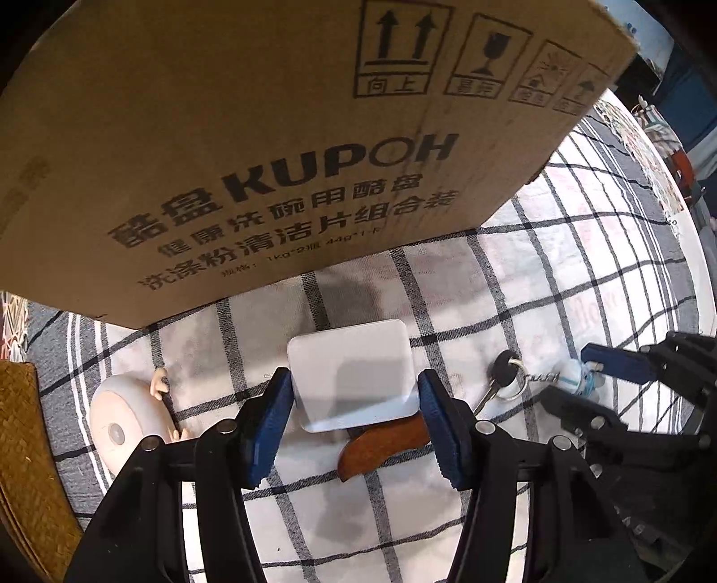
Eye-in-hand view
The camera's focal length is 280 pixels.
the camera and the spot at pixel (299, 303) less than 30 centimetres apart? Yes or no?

yes

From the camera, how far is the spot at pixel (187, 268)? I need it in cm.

9.1 centimetres

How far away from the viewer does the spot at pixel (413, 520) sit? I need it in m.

0.122 metres

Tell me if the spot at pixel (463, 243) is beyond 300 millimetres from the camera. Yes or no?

no

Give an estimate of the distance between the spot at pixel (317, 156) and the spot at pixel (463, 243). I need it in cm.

12.4 centimetres

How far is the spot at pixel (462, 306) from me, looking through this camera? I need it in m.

0.150 metres

